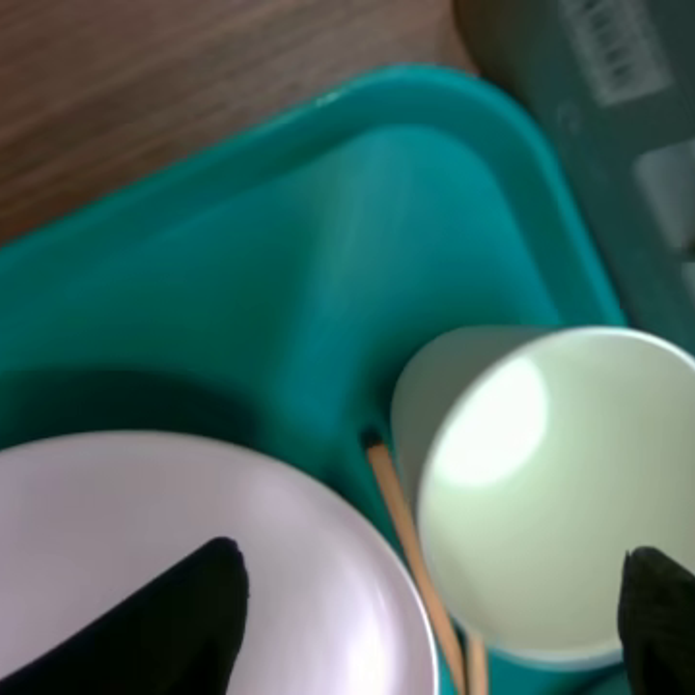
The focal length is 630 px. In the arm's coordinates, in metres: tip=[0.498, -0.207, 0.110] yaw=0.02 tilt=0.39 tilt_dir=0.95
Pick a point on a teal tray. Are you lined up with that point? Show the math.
Teal tray: at (217, 309)
Where the gripper would land: (350, 400)
Gap right in the picture ≈ -0.040 m
Gap up in the picture ≈ 0.030 m
Picture right, in the arm's axes = (cos(yaw), sin(yaw)) = (cos(0.02), sin(0.02)) = (1.000, 0.020)
Picture up, in the arm's axes = (-sin(yaw), cos(yaw)) = (-0.020, 1.000)
Move = gap right × picture right + gap up × picture up = -0.040 × (1.000, 0.020) + 0.030 × (-0.020, 1.000) = (-0.041, 0.029) m
Goal = tip + move = (0.498, -0.207) + (-0.041, 0.029) = (0.457, -0.178) m
Length of the move = √((-0.041)² + 0.029²) = 0.050 m
Lined up (within 0.02 m)? 0.050 ≥ 0.02, so no
